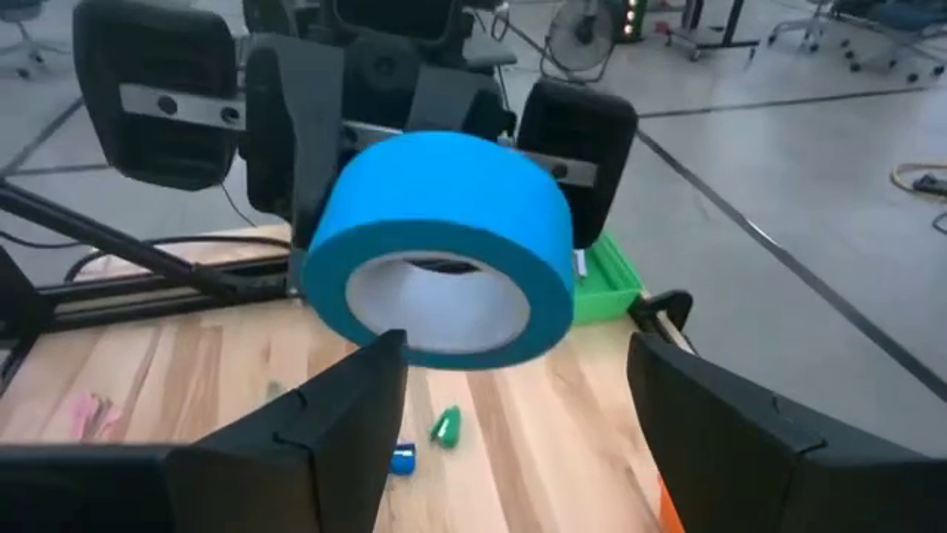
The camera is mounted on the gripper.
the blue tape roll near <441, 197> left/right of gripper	Left.
